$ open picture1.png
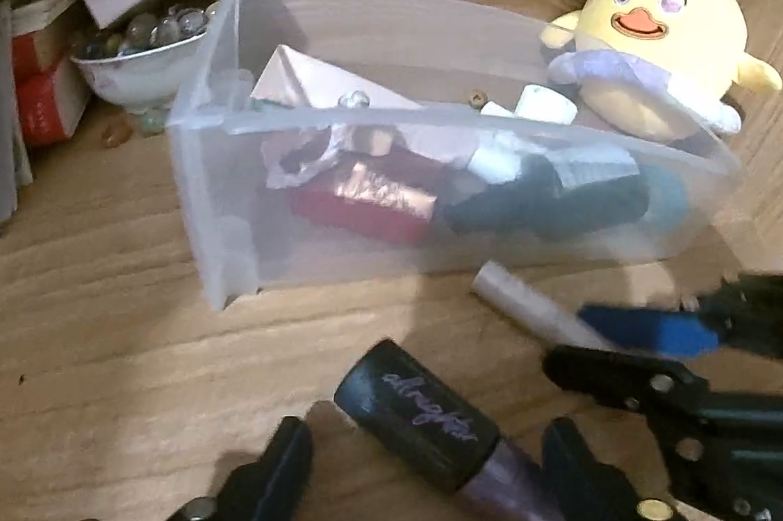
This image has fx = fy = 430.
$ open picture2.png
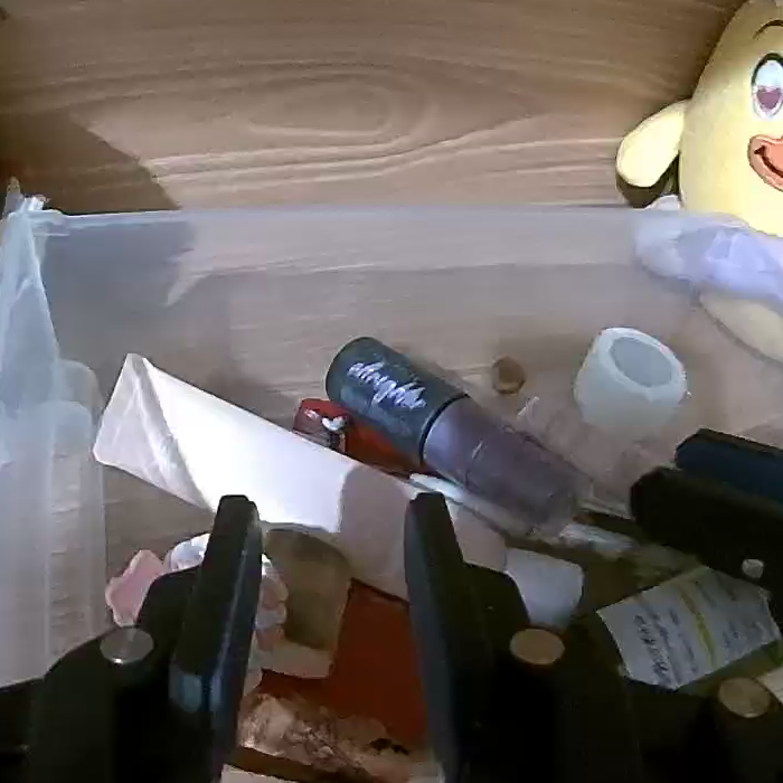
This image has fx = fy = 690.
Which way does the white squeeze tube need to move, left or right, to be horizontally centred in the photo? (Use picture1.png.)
Left
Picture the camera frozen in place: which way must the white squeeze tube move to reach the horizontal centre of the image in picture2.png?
Right
